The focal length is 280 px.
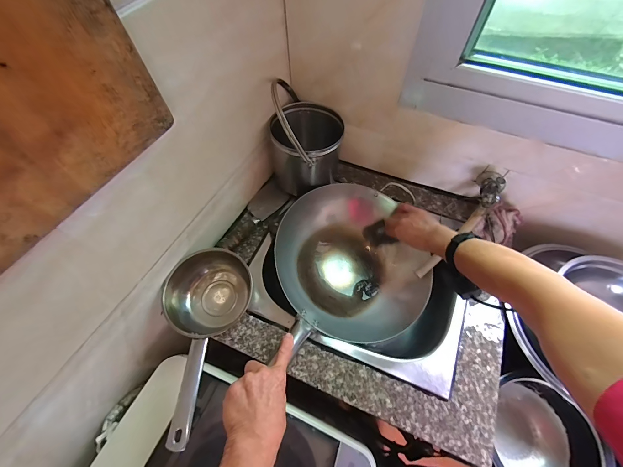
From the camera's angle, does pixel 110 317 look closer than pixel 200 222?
Yes

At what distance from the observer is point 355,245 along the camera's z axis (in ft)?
2.287

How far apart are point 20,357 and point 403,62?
69.7 cm

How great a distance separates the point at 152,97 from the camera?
1.036ft

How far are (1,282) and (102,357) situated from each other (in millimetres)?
209

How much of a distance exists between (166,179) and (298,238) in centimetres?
28.6

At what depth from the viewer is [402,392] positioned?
478 mm

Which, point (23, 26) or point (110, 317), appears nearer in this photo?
point (23, 26)

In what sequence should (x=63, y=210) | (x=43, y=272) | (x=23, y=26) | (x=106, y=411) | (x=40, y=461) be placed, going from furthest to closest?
(x=106, y=411)
(x=40, y=461)
(x=43, y=272)
(x=63, y=210)
(x=23, y=26)

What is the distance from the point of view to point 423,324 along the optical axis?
60.6 centimetres

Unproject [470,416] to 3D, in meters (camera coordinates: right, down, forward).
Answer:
(0.257, 0.297, 0.461)

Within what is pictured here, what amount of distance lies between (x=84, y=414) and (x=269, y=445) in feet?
1.252

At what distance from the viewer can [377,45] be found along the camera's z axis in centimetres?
46.8

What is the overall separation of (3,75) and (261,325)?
45.5 cm

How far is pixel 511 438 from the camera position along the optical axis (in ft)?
1.899

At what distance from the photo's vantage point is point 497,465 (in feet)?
1.541

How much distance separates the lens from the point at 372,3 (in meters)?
0.428

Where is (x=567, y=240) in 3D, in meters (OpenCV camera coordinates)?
(0.580, 0.016, 0.643)

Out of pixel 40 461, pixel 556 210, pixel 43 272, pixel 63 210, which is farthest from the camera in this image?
pixel 556 210

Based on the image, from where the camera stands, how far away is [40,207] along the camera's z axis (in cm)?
26.6

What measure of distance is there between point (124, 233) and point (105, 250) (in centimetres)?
3.1

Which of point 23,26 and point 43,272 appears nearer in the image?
point 23,26

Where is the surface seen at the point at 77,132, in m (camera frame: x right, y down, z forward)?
(-0.219, -0.095, 0.267)
